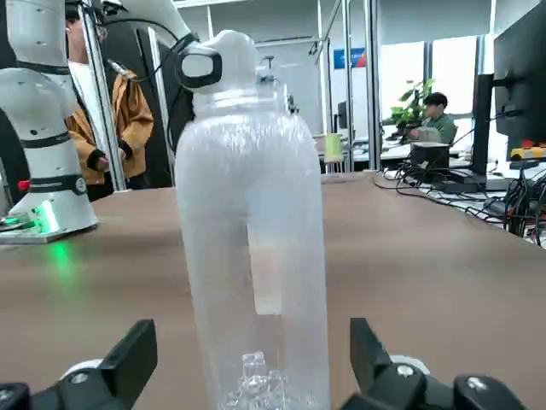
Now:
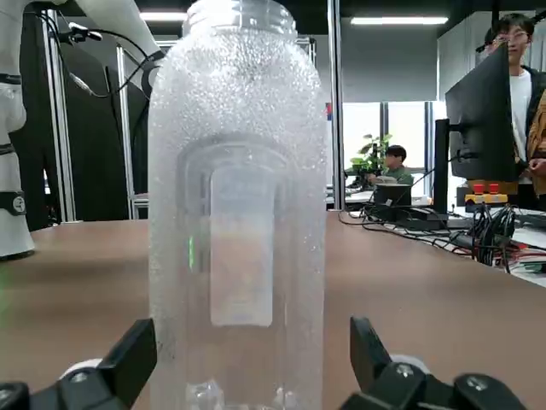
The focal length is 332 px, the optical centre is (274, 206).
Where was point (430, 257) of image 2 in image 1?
[461, 226]
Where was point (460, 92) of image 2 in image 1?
[507, 42]
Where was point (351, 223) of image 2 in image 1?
[386, 187]
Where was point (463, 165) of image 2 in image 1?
[507, 123]
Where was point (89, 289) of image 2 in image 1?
[148, 263]
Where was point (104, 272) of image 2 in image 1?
[158, 245]
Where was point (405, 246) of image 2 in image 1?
[438, 212]
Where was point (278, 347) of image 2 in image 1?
[302, 345]
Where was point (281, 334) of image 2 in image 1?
[304, 336]
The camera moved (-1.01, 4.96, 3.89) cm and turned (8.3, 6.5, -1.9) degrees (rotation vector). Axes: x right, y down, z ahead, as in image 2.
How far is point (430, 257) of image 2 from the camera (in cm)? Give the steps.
Same point in image 1: (461, 226)
Lens distortion: small
Without the rotation = (461, 226) rotated by (-8.3, -6.5, 1.9) degrees = (416, 278)
Disparity in y = 278 − 257 = 21 px
Pixels from centre = 278 − 206 = 72 px
Depth = (focal length × move down − pixels from centre × move ahead) / disparity = (332 × 4.96 − 72 × 3.89) / 21 = (1646.72 − 280.08) / 21 = 1366.64 / 21 = 65.1 cm
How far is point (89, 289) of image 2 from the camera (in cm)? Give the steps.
Same point in image 1: (148, 263)
Lens distortion: small
Without the rotation = (148, 263) rotated by (-8.3, -6.5, 1.9) degrees = (94, 313)
Disparity in y = 313 − 289 = 24 px
Pixels from centre = 313 − 206 = 107 px
Depth = (focal length × move down − pixels from centre × move ahead) / disparity = (332 × 4.96 − 107 × 3.89) / 24 = (1646.72 − 416.23) / 24 = 1230.49 / 24 = 51.3 cm
